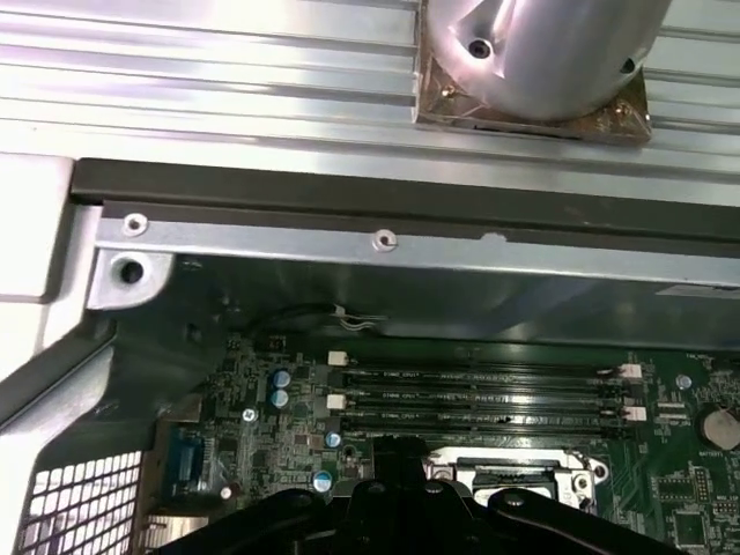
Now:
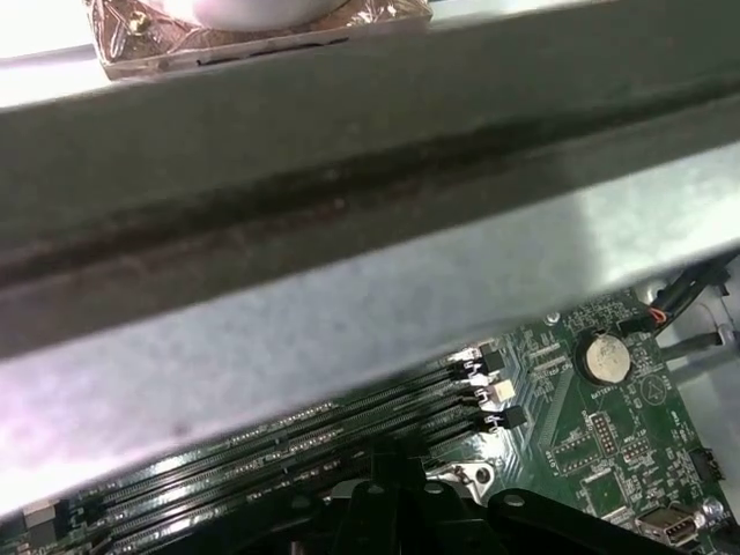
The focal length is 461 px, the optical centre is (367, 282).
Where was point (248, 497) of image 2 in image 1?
[440, 416]
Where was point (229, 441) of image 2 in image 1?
[439, 375]
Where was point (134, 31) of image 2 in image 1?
[444, 97]
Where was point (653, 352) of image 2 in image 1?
out of view
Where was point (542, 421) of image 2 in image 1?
[655, 454]
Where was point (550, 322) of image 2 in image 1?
[682, 385]
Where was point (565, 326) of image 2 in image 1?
[693, 394]
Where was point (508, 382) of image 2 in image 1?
[643, 408]
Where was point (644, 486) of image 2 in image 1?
[724, 538]
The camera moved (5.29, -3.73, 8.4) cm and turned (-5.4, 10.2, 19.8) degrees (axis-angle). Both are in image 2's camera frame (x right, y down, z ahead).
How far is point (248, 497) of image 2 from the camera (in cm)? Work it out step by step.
In image 1: (440, 416)
Lens distortion: small
Without the rotation = (440, 416) rotated by (5.4, -10.2, -19.8) degrees = (390, 351)
Shift in y = 351 − 497 = -146 px
Pixels from centre = 351 − 282 = 69 px
Depth = (focal length × move down − pixels from centre × move ahead) / shift = (461 × (-3.73) − 69 × 8.4) / (-146) = (-1719.53 − 579.6) / (-146) = -2299.13 / (-146) = 15.7 cm
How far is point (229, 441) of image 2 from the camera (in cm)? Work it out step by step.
In image 1: (439, 375)
Lens distortion: small
Without the rotation = (439, 375) rotated by (5.4, -10.2, -19.8) degrees = (377, 315)
Shift in x = 377 − 229 = 148 px
Pixels from centre = 377 − 367 = 10 px
Depth = (focal length × move right − pixels from centre × move ahead) / shift = (461 × 5.29 − 10 × 8.4) / 148 = (2438.69 − 84) / 148 = 2354.69 / 148 = 15.9 cm
